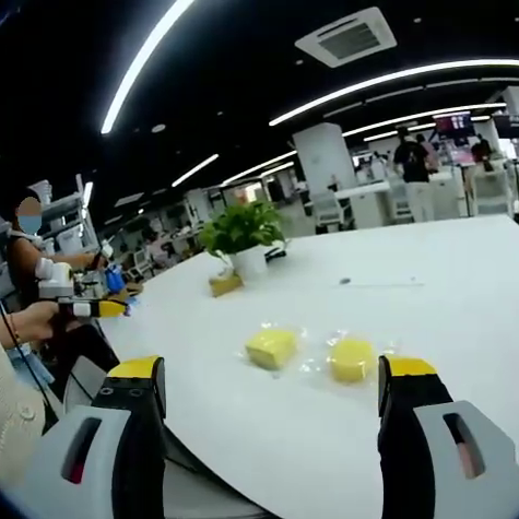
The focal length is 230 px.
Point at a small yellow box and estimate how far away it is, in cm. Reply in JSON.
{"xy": [272, 346], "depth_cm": 42.7}
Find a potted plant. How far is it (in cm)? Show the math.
Location: (245, 228)
Endpoints: (228, 257), (269, 204)
Size in pixels = sqrt((269 - 228)^2 + (257 - 204)^2) = 67 px
Real size ≈ 28.8 cm
Distance = focal length * real size / size in pixels = 230 * 28.8 / 67 = 98.9 cm
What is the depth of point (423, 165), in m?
2.152
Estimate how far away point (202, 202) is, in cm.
562.9
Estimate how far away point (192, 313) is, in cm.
81.6
